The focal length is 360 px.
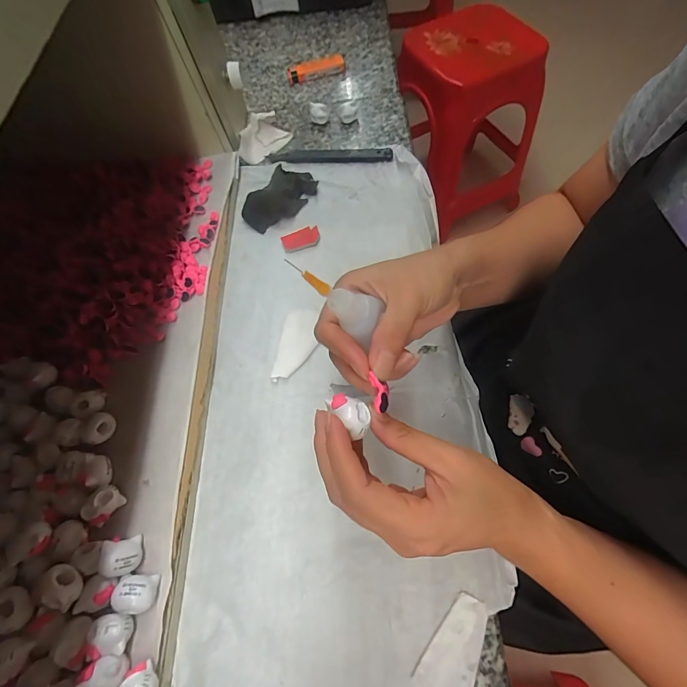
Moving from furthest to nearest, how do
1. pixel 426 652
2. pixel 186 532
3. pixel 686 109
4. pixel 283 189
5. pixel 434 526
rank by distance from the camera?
pixel 283 189 > pixel 186 532 > pixel 426 652 > pixel 686 109 > pixel 434 526

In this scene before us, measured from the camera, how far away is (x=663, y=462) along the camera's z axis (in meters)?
0.18

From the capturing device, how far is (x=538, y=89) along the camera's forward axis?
101.5cm

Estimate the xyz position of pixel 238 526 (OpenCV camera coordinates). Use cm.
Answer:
(-7.8, 13.7, 26.9)

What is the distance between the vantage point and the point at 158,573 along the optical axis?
248mm

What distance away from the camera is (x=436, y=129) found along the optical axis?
99.8cm

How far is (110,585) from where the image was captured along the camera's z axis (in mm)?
236

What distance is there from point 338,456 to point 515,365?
0.553ft

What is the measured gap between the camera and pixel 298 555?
0.26 meters

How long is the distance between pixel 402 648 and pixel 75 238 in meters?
0.45

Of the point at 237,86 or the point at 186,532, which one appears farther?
the point at 237,86

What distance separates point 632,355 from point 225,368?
294 mm

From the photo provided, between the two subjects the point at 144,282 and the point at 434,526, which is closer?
the point at 434,526

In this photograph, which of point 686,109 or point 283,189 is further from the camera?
point 283,189

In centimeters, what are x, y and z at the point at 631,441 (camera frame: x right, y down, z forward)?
(15.4, 5.2, 19.2)

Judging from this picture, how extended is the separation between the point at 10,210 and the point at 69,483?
0.30m

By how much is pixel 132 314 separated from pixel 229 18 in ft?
1.87

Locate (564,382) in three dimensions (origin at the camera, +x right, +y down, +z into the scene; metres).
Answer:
(0.136, 0.024, 0.221)

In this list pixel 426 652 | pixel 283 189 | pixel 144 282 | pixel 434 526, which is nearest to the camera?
pixel 434 526

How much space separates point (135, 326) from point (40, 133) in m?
0.29

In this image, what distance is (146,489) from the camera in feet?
0.90

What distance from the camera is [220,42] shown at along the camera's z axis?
15.66 inches

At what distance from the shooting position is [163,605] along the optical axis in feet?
0.78
